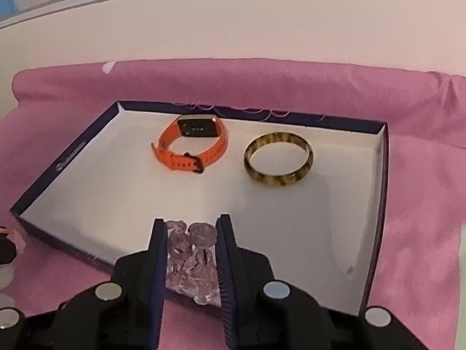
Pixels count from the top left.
**Considering the gripper fingers open to 30 mm, is the orange watch too wide to fit between them?**
yes

**To get to the box @ 98,201 in this view, which way must the orange watch slide, left or right?**
left

**For moving the box @ 98,201 to the orange watch, state the direction in the image: up or down.**
up

